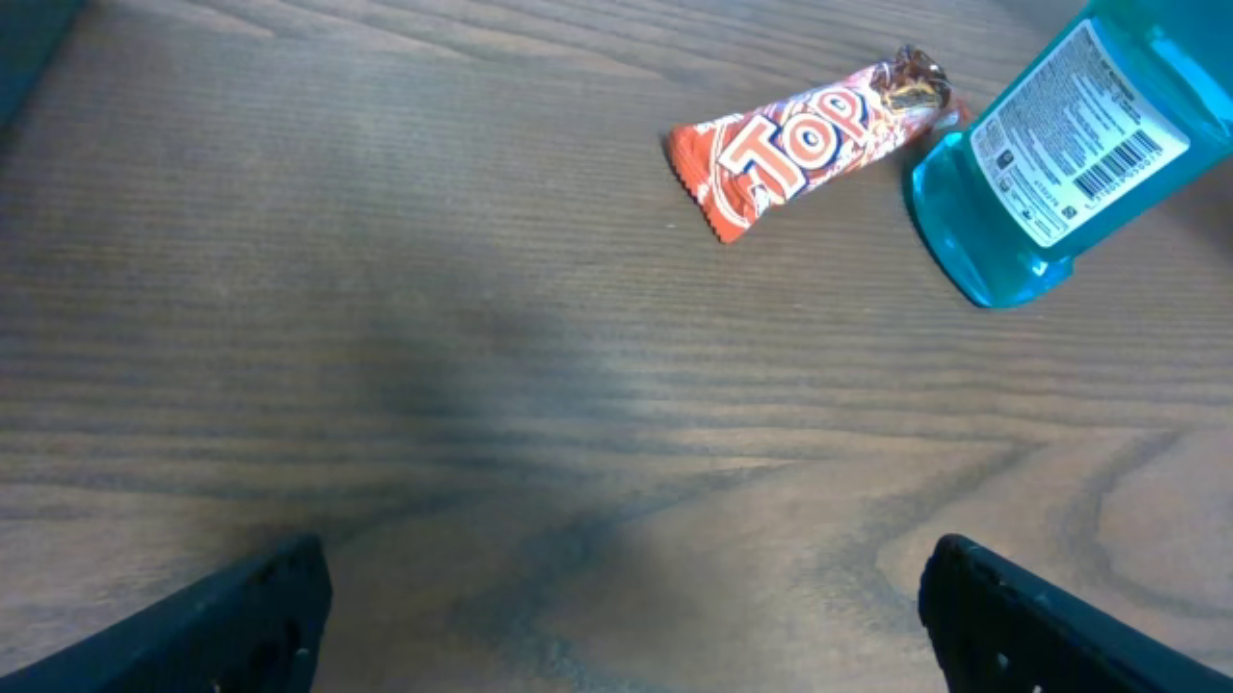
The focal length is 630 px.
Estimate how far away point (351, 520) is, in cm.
17.0
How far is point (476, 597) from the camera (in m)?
0.170
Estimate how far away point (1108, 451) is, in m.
0.254
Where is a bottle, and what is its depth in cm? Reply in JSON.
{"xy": [1106, 126], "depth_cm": 20.7}
